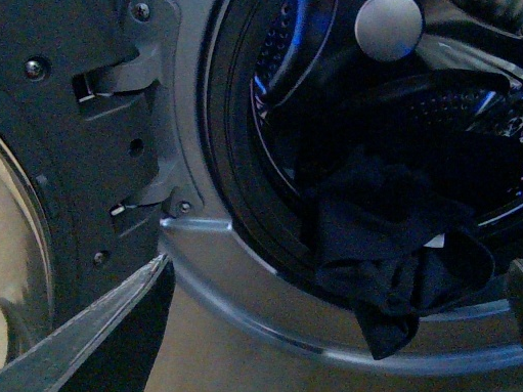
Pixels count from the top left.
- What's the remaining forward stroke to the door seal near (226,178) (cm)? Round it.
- Along the gripper's pointing direction, the door seal near (226,178) lies ahead of the fingertips by 21 cm.
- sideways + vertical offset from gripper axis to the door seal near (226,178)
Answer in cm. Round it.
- The in-plane displacement from the gripper axis to the door seal near (226,178) amounts to 7 cm to the left and 8 cm down.
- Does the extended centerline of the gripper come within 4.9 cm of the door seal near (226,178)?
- No.
